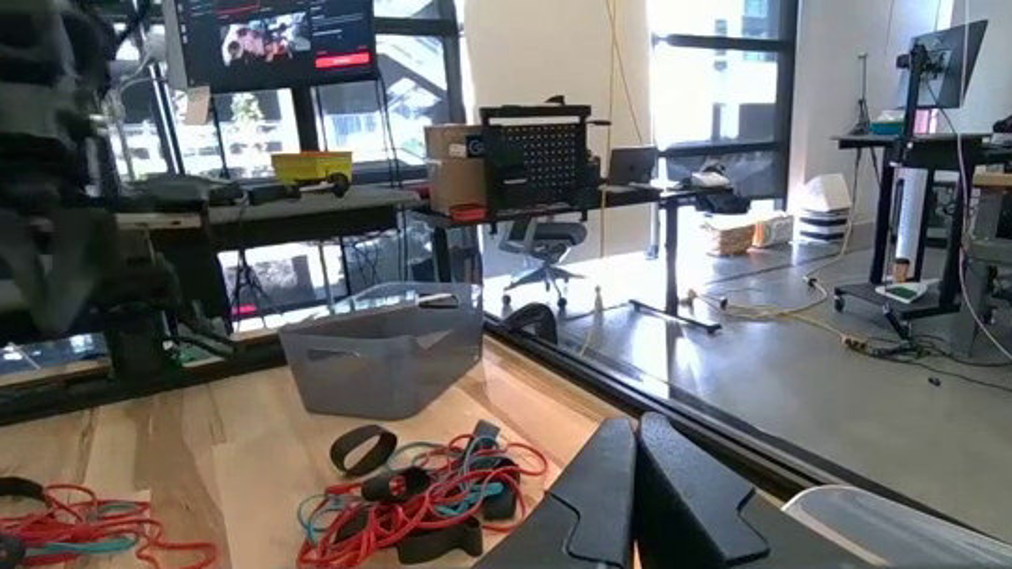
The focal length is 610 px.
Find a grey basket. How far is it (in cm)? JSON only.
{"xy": [378, 354], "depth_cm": 52.7}
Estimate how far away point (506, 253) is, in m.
3.610
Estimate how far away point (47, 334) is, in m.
0.359
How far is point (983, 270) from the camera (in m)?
2.893
